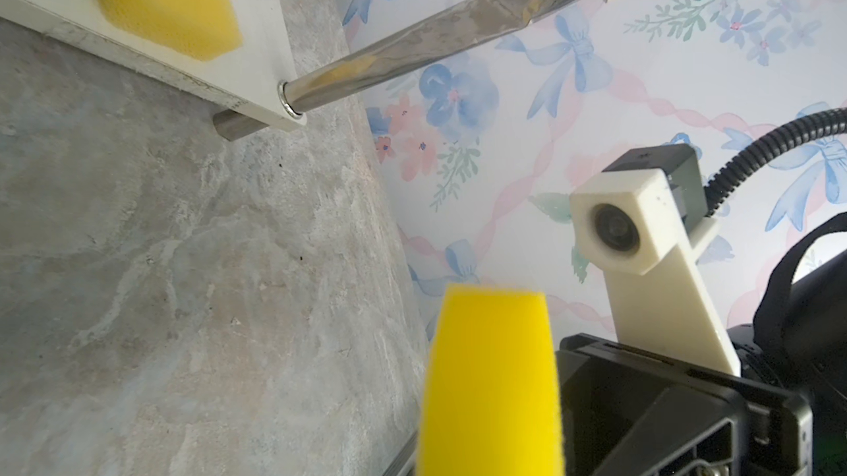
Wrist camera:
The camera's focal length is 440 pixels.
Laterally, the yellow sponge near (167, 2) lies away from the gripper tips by 0.163 metres to the left.
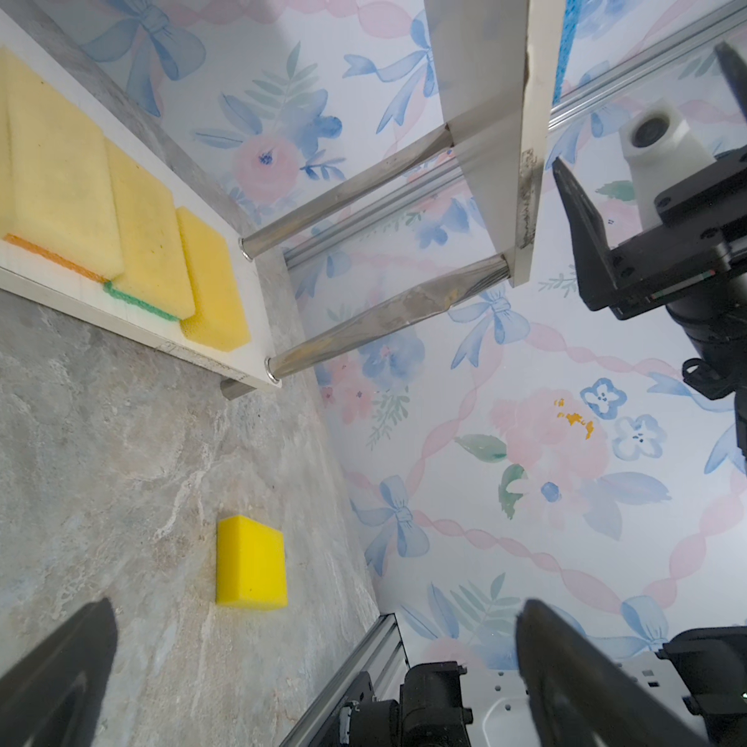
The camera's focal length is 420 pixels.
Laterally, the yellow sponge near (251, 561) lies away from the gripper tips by 0.056 metres to the left.
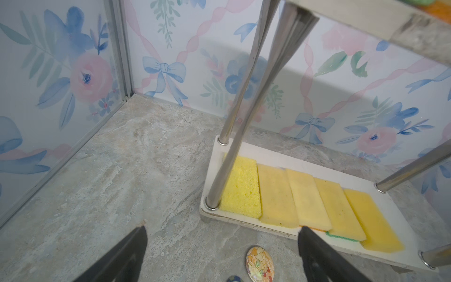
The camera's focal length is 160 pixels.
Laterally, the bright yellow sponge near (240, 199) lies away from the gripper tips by 0.037 metres to the right.
